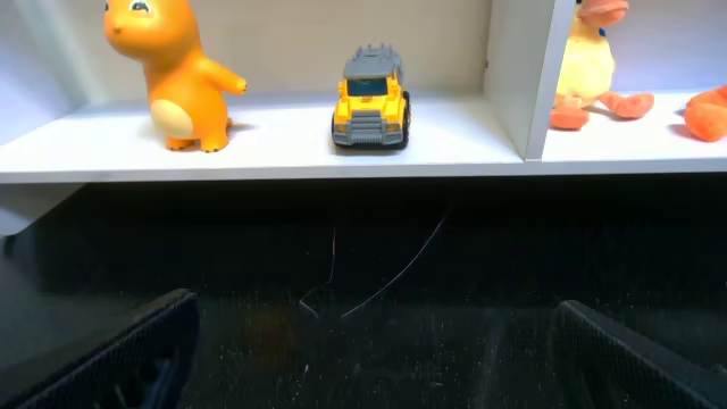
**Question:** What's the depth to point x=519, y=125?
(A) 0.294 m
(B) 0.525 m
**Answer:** (A) 0.294 m

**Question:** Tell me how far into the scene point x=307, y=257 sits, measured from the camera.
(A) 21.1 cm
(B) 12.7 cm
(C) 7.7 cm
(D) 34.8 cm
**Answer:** (D) 34.8 cm

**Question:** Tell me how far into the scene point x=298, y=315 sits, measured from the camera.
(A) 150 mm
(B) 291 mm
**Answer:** (B) 291 mm

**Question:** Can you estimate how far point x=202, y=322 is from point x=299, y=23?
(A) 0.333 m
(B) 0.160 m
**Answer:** (A) 0.333 m

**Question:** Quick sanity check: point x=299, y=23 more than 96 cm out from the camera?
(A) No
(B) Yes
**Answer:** (A) No

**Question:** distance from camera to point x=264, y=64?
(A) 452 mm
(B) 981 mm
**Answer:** (A) 452 mm

